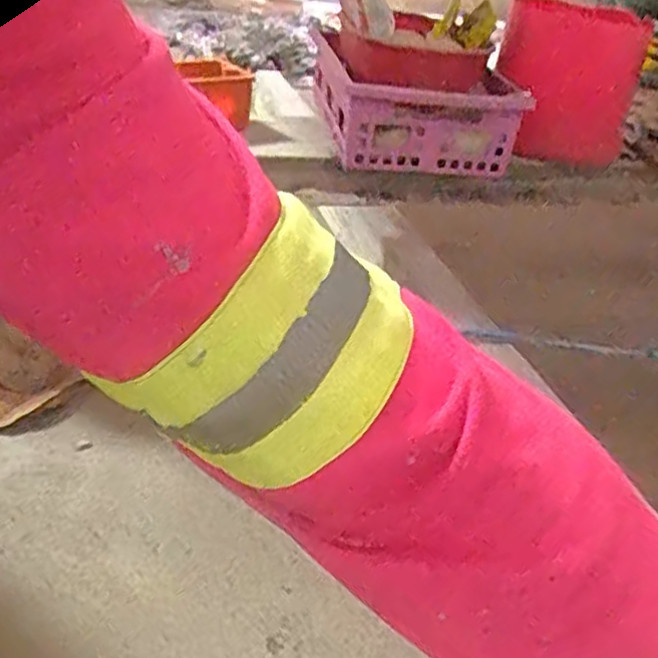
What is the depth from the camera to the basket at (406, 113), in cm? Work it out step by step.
Edge pixels: (314, 93), (513, 144)
Physical size across the view ≈ 19.0 cm
Apparent size = √((513 - 314)² + (144 - 93)²) = 205 px
Focal length ≈ 700 px
Distance from the camera = focal length × physical size / apparent size = 700 × 19.0 / 205 = 64.9 cm
